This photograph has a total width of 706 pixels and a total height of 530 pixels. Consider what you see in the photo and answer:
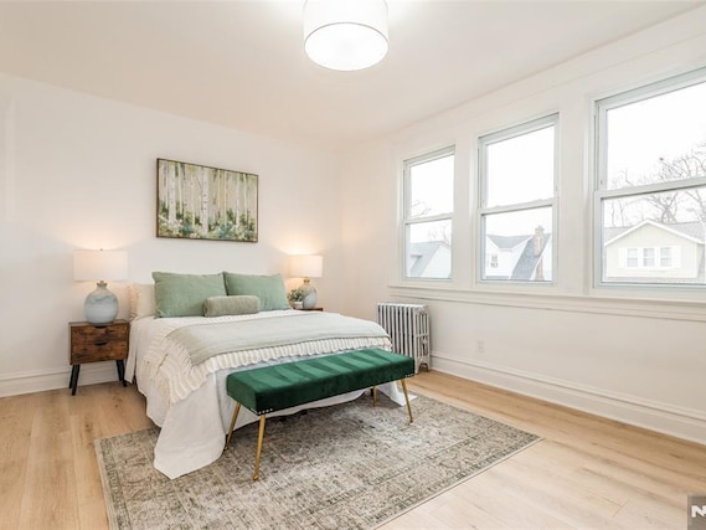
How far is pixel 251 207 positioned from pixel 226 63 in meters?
1.71

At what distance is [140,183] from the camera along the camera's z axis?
3.85m

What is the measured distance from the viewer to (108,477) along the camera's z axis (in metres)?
1.95

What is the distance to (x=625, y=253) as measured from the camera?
8.68 ft

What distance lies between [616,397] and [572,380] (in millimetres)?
299

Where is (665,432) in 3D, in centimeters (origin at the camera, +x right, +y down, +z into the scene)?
(196, 105, 236)

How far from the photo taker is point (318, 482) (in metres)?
1.90

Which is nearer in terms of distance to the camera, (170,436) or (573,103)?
(170,436)

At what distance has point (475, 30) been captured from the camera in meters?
2.51

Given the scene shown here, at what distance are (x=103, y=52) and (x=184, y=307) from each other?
198 cm

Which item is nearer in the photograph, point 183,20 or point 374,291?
point 183,20

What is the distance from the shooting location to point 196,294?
351cm

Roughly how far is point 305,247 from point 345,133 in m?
1.46

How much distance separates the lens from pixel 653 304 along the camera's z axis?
95.9 inches

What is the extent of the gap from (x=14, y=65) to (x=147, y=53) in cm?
113

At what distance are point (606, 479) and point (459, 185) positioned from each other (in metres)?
2.64

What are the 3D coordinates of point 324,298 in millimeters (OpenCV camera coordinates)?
(-364, 433, 5107)

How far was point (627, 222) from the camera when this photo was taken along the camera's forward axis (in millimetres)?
2643

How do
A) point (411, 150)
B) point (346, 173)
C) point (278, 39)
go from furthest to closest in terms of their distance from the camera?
point (346, 173), point (411, 150), point (278, 39)

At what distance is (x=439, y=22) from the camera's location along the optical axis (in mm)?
2436

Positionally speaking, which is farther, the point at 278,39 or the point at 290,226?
the point at 290,226

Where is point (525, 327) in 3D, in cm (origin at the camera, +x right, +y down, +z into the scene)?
(142, 51, 316)

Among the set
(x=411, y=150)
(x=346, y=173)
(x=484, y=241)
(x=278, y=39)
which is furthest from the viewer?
(x=346, y=173)
